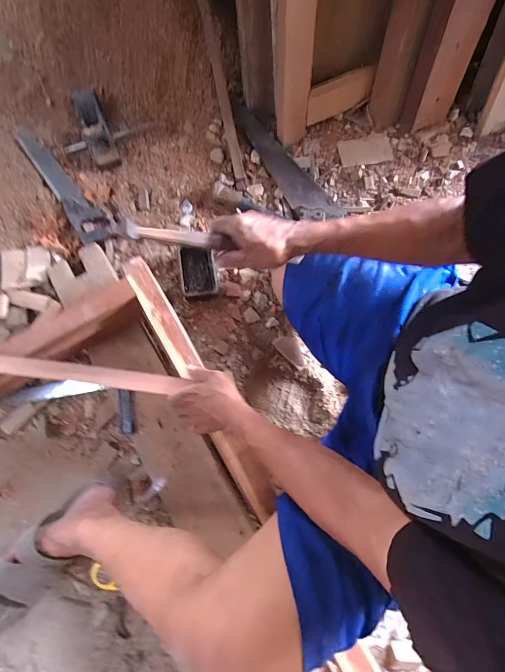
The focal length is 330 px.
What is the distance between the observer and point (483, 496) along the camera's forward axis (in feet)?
0.742

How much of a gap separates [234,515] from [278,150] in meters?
0.858

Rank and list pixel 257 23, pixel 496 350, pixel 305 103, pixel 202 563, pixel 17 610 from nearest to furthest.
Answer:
1. pixel 496 350
2. pixel 202 563
3. pixel 17 610
4. pixel 257 23
5. pixel 305 103

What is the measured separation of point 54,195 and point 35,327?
0.381m

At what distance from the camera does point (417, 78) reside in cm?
96.7

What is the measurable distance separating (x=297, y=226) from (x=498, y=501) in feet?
1.210

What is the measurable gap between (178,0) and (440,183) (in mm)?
804

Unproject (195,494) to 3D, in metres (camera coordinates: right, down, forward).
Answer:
(-0.112, 0.313, 0.653)

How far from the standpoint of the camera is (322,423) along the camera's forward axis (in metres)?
0.756

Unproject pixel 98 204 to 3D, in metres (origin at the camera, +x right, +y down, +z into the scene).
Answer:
(-0.374, -0.319, 0.802)

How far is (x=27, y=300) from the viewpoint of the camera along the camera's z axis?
2.433 ft

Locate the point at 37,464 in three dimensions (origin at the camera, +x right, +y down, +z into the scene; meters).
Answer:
(-0.463, 0.278, 0.714)

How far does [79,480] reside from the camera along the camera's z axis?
69.3cm

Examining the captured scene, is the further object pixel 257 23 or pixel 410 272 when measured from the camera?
pixel 257 23

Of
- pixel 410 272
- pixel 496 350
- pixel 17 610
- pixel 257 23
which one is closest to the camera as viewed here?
pixel 496 350

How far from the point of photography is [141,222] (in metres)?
0.817

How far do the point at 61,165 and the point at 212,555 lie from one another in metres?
0.918

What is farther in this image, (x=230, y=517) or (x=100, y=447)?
(x=100, y=447)

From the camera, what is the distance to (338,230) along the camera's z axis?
443mm

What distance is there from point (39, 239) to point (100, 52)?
1.685 feet

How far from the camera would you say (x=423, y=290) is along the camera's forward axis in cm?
51.5

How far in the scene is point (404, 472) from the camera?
1.007 ft

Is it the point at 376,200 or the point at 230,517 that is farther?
the point at 376,200
